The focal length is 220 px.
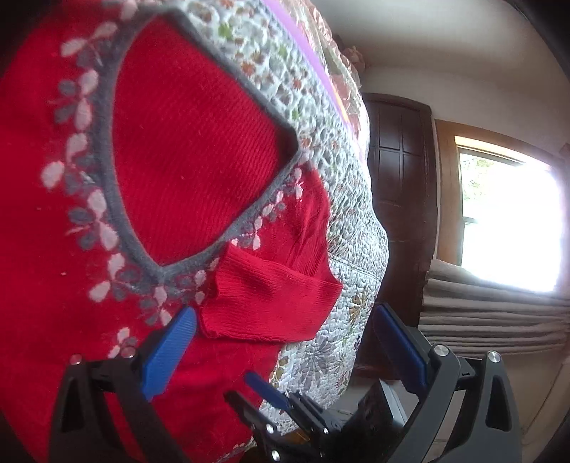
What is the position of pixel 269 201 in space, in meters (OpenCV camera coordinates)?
(-0.012, -0.034, 0.182)

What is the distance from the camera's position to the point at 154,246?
11.3 cm

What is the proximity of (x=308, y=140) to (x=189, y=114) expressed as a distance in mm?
121

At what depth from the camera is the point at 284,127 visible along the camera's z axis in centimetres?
15.9

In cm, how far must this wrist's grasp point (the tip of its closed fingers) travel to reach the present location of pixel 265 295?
9.1

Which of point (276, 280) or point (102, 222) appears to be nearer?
point (102, 222)

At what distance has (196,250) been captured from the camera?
0.459 feet

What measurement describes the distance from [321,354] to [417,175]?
1.079 meters

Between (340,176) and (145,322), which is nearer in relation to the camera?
(145,322)

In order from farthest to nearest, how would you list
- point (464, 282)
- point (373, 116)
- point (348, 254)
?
point (373, 116)
point (464, 282)
point (348, 254)

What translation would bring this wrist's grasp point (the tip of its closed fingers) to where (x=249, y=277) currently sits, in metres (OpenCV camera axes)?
(-0.029, -0.003, 0.058)

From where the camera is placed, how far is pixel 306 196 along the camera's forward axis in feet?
0.714

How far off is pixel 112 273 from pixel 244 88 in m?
0.139

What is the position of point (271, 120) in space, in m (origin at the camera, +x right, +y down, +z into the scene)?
(-0.009, -0.091, 0.148)

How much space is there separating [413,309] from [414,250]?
1.064 feet

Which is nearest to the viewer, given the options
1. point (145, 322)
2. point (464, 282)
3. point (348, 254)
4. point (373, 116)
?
point (145, 322)

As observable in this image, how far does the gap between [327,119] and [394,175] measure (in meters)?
1.061

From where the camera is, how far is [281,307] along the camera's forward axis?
252 millimetres

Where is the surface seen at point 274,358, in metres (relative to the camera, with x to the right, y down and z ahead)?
(-0.014, 0.167, 0.284)

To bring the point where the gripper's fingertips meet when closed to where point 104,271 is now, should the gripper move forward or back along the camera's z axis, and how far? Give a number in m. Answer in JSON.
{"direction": "back", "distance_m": 0.042}

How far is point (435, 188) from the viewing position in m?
1.018

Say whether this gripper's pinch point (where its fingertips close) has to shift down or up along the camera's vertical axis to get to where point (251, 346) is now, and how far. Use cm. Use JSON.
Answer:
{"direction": "down", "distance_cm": 8.0}

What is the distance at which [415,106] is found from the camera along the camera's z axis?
1063 mm

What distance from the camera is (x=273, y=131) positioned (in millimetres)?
154

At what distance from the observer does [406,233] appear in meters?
1.045

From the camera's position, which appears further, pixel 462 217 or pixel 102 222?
pixel 462 217

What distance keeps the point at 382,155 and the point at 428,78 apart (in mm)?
996
